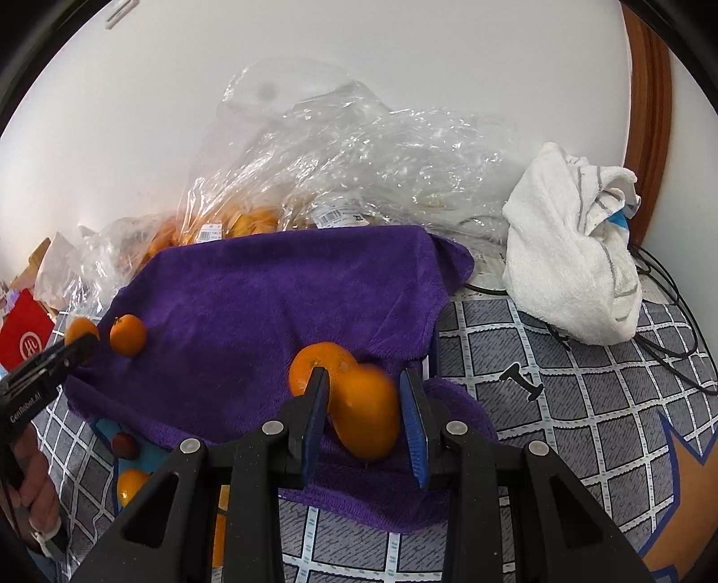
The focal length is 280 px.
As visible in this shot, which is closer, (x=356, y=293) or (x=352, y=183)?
(x=356, y=293)

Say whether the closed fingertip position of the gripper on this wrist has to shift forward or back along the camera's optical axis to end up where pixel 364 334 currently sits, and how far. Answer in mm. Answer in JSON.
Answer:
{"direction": "forward", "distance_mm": 67}

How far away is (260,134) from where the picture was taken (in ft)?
0.992

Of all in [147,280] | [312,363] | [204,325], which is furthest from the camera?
[147,280]

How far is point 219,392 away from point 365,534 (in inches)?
5.28

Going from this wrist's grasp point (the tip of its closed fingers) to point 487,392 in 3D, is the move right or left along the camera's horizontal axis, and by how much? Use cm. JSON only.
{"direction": "right", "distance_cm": 7.5}

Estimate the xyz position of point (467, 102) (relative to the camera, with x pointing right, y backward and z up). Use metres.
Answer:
(0.131, -0.263, 0.256)

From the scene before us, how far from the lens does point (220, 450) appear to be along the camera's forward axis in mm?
70

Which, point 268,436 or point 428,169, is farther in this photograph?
point 428,169

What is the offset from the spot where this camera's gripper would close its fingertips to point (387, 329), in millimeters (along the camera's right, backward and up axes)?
(15, -60, 19)

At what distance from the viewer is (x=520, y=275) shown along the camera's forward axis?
183mm

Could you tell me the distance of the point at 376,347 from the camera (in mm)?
176

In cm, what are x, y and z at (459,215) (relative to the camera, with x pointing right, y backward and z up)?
(11.0, -29.4, 10.2)

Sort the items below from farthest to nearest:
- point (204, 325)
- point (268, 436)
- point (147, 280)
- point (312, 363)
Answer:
point (147, 280), point (204, 325), point (312, 363), point (268, 436)

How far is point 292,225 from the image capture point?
0.284 metres

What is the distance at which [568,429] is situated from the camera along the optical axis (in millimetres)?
118

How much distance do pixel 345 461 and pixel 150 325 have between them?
0.250 m

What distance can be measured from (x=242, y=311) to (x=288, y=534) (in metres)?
0.184

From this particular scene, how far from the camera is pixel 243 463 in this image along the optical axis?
0.060m

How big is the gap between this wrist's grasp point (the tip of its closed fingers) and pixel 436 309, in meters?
0.064

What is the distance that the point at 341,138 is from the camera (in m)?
0.293

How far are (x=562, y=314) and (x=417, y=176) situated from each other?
0.744ft

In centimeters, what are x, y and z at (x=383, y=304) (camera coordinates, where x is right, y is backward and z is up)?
(1.5, -21.7, 0.0)

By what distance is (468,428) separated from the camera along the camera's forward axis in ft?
0.251

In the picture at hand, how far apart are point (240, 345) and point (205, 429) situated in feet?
0.242

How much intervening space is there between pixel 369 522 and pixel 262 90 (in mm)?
441
